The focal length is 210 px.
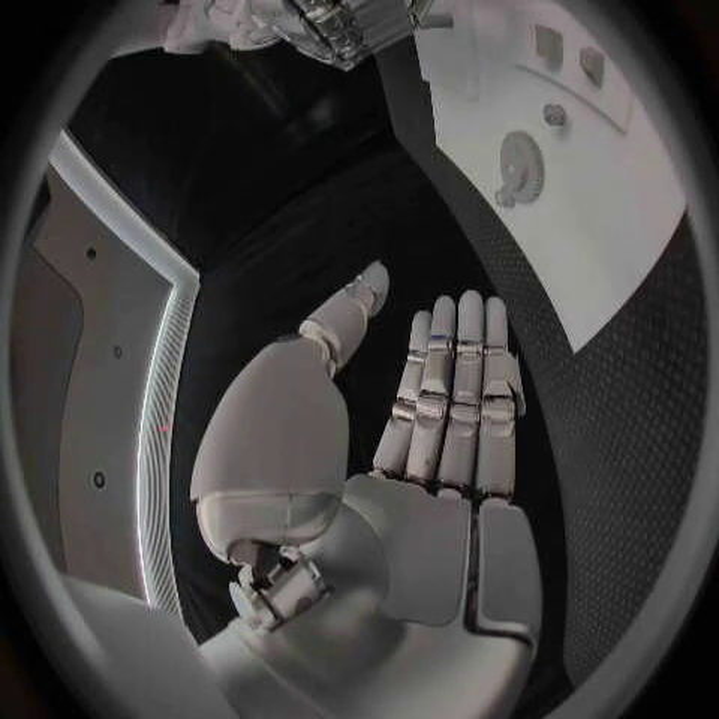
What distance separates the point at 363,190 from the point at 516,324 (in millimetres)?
967

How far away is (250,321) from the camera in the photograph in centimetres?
90.4

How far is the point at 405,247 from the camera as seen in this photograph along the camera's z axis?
762 mm

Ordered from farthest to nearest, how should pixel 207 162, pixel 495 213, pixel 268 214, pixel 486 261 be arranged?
1. pixel 268 214
2. pixel 207 162
3. pixel 486 261
4. pixel 495 213

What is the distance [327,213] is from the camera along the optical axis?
95.2 cm

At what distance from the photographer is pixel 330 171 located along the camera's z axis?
1.011m

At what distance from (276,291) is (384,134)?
90.7 centimetres

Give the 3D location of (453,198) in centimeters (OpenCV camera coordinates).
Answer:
(17.2, -24.8, 32.5)

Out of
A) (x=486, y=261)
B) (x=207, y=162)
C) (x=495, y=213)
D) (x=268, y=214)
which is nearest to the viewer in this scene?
(x=495, y=213)

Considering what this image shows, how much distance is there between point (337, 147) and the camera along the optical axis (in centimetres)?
90.1

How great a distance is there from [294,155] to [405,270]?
2.752 ft

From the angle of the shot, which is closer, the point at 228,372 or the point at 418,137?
the point at 418,137

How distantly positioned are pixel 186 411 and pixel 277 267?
0.849m

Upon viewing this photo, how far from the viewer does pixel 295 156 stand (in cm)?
88.7

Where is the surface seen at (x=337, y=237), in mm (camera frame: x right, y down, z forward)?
(-114, -453, 879)

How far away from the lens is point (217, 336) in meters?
0.974

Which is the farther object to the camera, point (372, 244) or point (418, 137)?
point (372, 244)

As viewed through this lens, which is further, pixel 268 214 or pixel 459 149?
pixel 268 214

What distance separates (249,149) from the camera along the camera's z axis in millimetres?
777

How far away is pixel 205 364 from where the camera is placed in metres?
0.953

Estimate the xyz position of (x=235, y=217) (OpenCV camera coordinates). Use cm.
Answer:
(-81.4, -73.7, 105.8)

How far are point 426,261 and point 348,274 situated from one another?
1.000 ft

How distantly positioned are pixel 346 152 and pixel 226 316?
1.002 meters
